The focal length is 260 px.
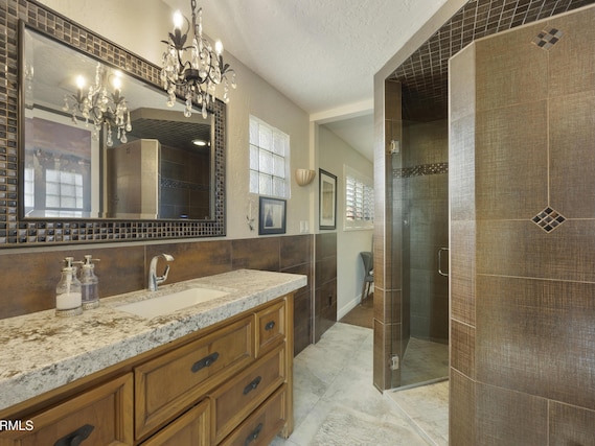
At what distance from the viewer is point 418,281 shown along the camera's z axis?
111 inches

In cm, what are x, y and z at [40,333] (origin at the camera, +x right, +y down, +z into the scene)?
(-77, 33, 77)

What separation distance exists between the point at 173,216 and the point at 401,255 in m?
1.64

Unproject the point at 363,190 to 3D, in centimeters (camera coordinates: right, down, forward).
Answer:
(116, -57, 466)

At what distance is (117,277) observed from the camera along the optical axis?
1190mm

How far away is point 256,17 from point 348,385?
2.64 meters

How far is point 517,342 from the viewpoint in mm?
1133

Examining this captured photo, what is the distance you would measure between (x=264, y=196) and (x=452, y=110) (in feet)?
4.59

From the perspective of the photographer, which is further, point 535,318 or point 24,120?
point 535,318

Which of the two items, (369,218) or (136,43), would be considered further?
(369,218)

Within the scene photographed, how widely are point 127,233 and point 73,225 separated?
21 cm

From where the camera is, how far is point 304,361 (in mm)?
2454

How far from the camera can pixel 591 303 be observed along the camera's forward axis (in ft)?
3.39

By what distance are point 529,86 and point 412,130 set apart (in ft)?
5.18

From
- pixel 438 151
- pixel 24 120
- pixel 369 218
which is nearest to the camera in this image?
pixel 24 120

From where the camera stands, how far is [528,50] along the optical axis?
110 centimetres

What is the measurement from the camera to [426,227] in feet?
9.02

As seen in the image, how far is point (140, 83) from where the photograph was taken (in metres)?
1.30

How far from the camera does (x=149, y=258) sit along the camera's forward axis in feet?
4.29

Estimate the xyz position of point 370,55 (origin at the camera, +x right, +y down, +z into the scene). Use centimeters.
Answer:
(52, -120, 189)

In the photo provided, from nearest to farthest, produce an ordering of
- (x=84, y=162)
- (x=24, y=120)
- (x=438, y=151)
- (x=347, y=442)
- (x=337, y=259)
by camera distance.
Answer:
1. (x=24, y=120)
2. (x=84, y=162)
3. (x=347, y=442)
4. (x=438, y=151)
5. (x=337, y=259)

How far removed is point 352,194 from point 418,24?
2713mm

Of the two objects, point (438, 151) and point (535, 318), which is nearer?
point (535, 318)
